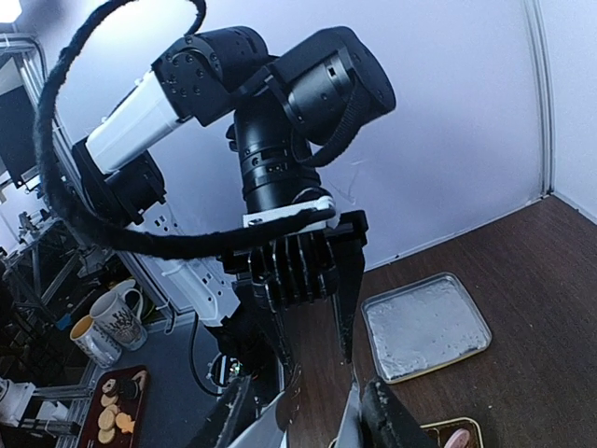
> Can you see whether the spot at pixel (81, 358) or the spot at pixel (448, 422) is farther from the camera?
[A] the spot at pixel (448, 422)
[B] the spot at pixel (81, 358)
B
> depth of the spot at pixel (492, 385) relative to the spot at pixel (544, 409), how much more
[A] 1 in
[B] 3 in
B
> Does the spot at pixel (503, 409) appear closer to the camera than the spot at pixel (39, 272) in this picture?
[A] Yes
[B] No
A
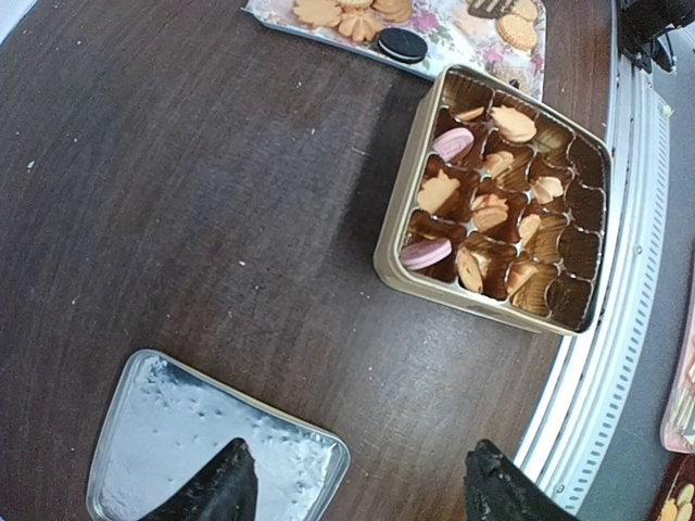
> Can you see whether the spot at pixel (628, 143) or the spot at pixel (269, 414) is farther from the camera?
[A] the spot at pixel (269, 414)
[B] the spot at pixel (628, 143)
B
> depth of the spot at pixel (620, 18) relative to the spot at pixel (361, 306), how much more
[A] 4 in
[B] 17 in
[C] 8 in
A
